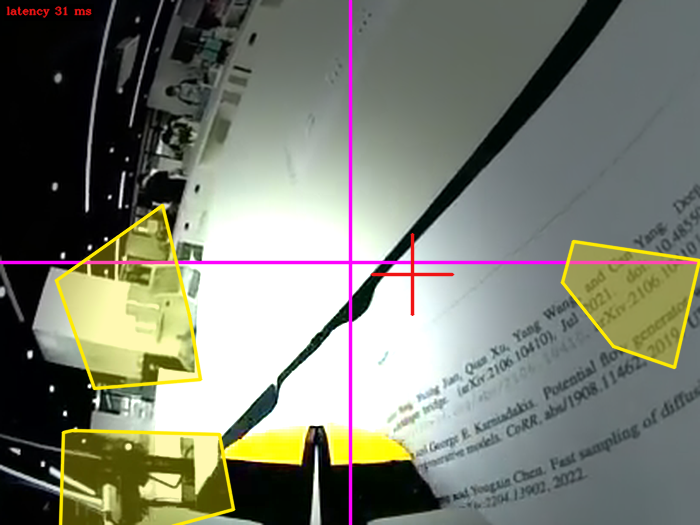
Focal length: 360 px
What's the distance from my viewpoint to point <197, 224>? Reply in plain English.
I'd say 2.50 m.
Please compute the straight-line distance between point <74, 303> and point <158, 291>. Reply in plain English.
Best guess: 1.61 m.
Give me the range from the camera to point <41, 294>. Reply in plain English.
The depth is 3.28 m.
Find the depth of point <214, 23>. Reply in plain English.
That's 3.66 m.
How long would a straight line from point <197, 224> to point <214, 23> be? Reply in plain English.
Roughly 3.09 m.
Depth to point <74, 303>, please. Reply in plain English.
It's about 3.42 m away.
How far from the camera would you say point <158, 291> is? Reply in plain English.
Point <158, 291> sits about 3.00 m away.
